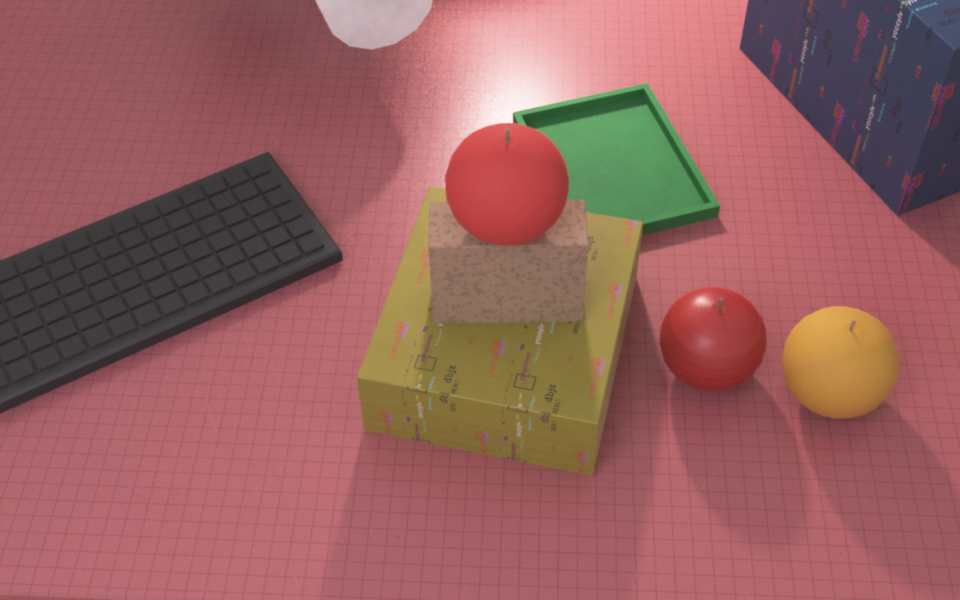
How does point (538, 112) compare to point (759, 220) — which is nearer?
point (759, 220)

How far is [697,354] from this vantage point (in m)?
0.863

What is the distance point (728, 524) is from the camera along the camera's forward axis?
2.754ft

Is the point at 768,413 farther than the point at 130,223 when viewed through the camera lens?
No

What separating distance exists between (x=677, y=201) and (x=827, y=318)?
0.200 meters

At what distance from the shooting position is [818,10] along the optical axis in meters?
1.016

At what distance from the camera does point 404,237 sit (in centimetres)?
100.5

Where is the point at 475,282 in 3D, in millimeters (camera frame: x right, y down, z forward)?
(-3, -11, 836)

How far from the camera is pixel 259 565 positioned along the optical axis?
32.44 inches

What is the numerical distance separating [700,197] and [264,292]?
35.1cm

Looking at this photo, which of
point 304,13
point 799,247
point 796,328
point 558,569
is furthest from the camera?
point 304,13

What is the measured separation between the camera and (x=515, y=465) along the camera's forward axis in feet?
2.855

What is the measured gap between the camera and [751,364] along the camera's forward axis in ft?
2.856

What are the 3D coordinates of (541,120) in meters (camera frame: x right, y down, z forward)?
(0.052, -0.152, 1.085)

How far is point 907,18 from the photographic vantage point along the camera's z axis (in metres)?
0.919

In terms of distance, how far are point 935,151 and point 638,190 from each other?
0.226 metres

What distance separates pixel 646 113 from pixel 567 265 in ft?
1.016
